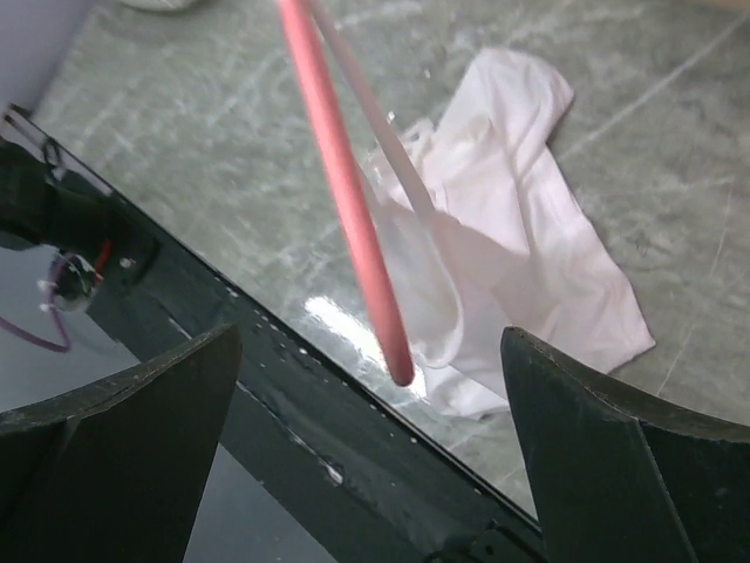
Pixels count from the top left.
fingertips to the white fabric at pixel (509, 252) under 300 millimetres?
Yes.

